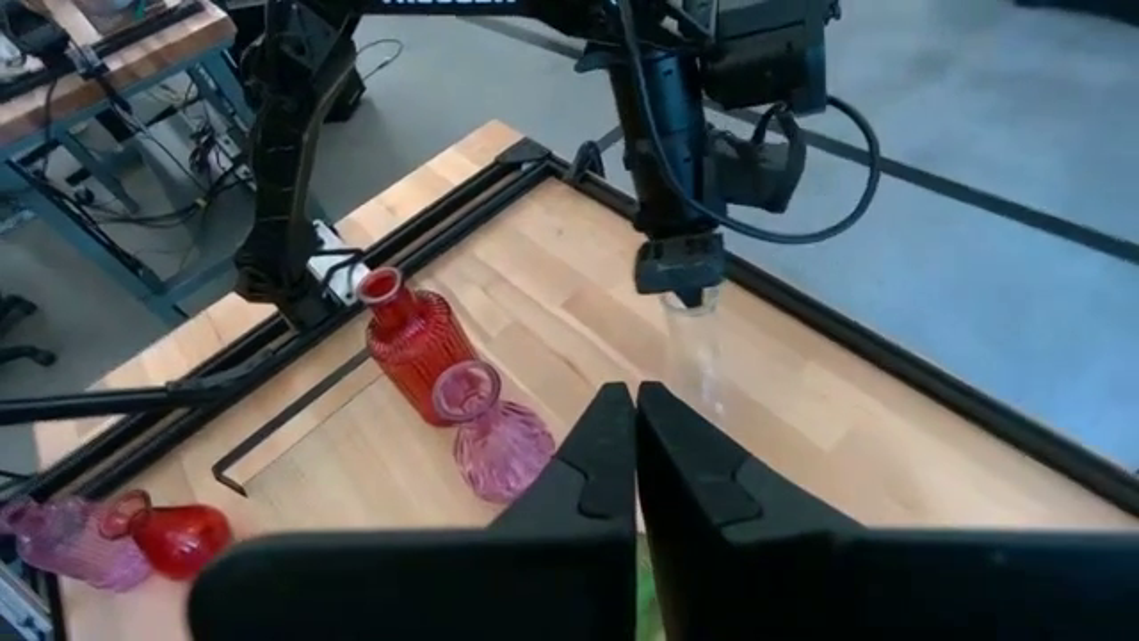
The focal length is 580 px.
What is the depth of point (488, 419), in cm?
31.1
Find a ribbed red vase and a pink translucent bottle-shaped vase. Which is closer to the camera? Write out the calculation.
Ribbed red vase: at (417, 337), depth ≈ 35.9 cm
Pink translucent bottle-shaped vase: at (64, 549), depth ≈ 49.1 cm
Compare the depths: 35.9 < 49.1
Answer: ribbed red vase
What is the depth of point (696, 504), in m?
0.066
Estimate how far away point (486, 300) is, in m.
0.698
